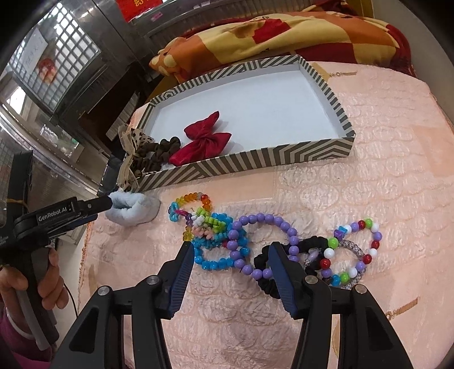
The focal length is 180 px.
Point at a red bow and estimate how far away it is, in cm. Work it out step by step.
Pixel: (204, 142)
Endpoints: (169, 158), (219, 132)
Size in the image = √((219 - 169)² + (158 - 132)²) = 56 px
Real size ≈ 7.2 cm
Depth = focal length · real size / size in the image = 180 · 7.2 / 56 = 23.1 cm
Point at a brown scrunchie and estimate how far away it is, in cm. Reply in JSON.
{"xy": [159, 153], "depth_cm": 24.1}
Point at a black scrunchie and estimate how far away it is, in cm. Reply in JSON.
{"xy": [262, 262], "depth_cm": 14.6}
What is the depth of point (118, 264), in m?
0.212
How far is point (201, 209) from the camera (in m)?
0.177
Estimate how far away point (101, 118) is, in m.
0.365
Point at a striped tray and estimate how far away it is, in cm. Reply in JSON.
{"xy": [255, 163], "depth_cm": 18.7}
